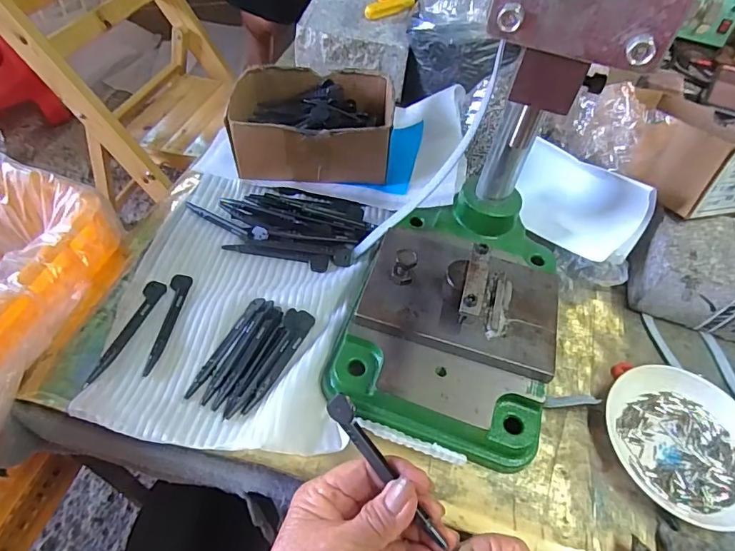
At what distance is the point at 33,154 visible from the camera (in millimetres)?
1165

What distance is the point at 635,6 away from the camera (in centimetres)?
18.8

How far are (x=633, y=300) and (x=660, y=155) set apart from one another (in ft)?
0.44

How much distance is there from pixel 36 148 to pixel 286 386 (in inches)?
47.55

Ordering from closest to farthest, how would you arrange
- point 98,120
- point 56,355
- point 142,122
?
point 56,355
point 98,120
point 142,122

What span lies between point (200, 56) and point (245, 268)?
801 millimetres

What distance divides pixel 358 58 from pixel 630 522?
0.53 meters

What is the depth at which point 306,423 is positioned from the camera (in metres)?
0.34

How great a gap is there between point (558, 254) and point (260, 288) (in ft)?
0.93

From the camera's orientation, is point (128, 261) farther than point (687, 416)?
Yes

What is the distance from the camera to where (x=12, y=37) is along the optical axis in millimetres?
703

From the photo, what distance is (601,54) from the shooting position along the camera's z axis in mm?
204

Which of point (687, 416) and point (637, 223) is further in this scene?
point (637, 223)

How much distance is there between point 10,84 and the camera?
1142mm

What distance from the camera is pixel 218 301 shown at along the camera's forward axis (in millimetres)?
400

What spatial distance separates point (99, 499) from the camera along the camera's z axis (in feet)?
2.52

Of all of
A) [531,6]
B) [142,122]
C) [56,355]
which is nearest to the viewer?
[531,6]

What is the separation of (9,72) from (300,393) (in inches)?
49.71

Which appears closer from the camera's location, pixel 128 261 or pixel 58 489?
pixel 128 261

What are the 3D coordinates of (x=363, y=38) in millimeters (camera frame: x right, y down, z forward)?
(-5, -279, 554)

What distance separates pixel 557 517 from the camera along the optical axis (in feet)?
1.06

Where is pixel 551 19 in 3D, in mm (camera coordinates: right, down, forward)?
(79, -109, 202)

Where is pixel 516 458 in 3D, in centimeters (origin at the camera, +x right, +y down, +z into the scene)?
(10.6, 13.0, 33.5)
